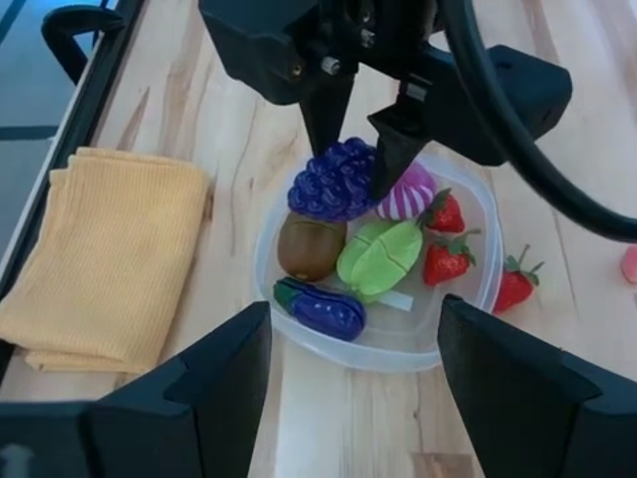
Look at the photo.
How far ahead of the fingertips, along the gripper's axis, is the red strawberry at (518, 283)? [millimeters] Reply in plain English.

To be level with the red strawberry at (518, 283), the gripper must still advance 181 millimeters.

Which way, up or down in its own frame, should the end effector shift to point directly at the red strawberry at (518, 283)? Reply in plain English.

In gripper coordinates, the vertical direction toward the red strawberry at (518, 283) is down.

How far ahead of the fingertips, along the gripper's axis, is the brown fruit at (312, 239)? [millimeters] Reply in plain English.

To be level with the brown fruit at (312, 239), the gripper must still advance 199 millimeters.

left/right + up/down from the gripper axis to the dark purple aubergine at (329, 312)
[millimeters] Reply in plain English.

Aligning the claw with the dark purple aubergine at (329, 312) in the gripper frame takes 2 millimeters to the right and 93 millimeters down.

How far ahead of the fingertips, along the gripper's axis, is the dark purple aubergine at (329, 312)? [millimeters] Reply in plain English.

To be level with the dark purple aubergine at (329, 312), the gripper must still advance 170 millimeters.

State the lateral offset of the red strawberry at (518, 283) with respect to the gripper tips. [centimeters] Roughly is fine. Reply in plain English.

The sideways correction needed to align the end effector with the red strawberry at (518, 283) is 14 centimeters to the right.

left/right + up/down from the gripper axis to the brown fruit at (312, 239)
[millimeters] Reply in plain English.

In gripper coordinates, pointing the fingers straight at the brown fruit at (312, 239) calls for a shift of 11 millimeters to the left and 49 millimeters down.

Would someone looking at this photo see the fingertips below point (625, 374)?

No.

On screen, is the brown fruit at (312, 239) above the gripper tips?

Yes.

